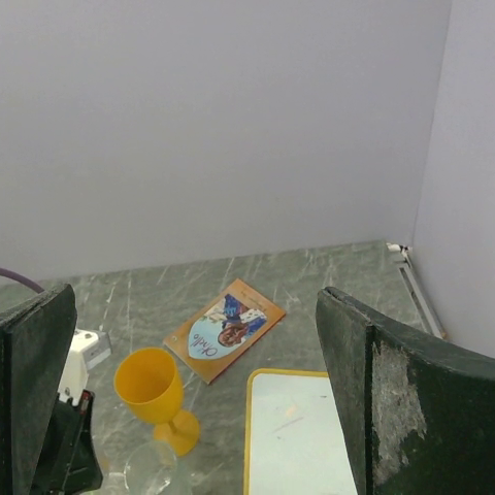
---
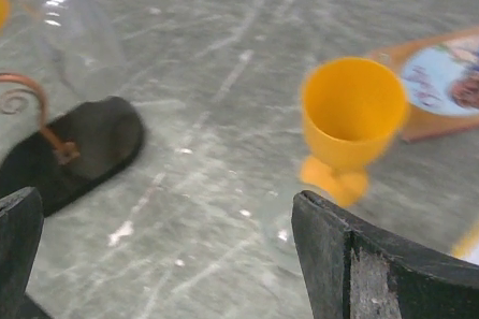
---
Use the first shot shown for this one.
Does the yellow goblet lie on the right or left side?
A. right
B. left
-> B
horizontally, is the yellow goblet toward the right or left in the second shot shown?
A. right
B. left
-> A
